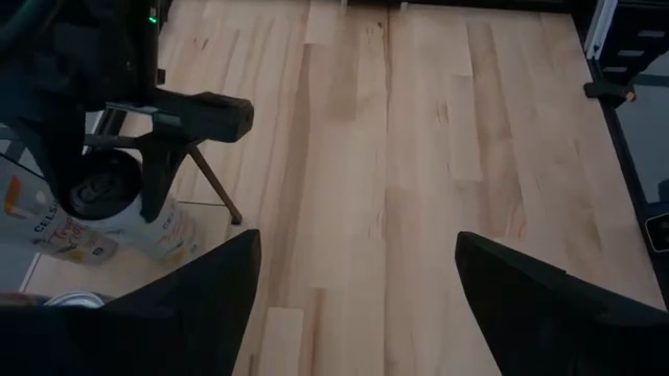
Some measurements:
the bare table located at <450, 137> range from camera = 49.4 centimetres
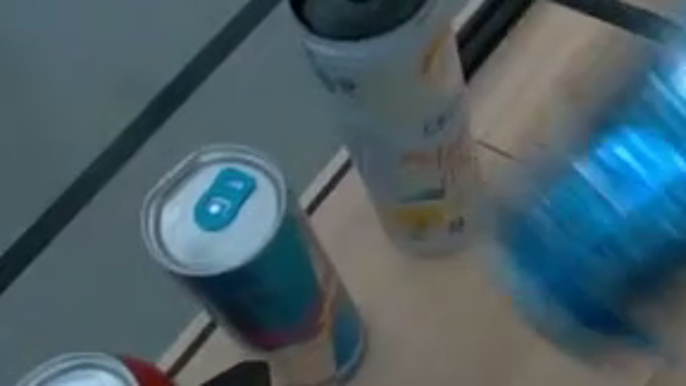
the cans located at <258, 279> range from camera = 27.1 centimetres
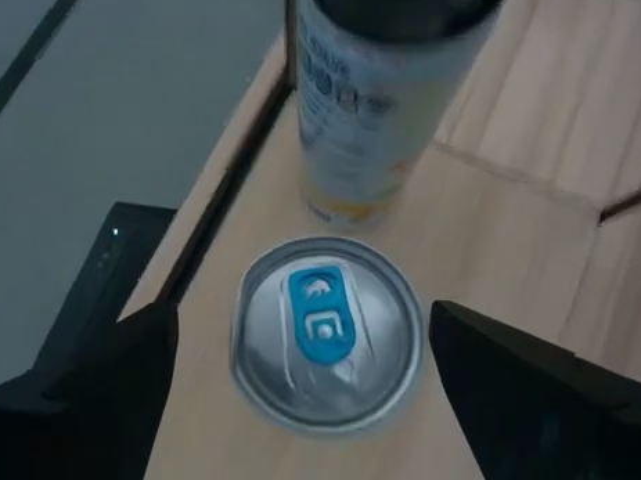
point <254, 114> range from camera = 30.7 centimetres
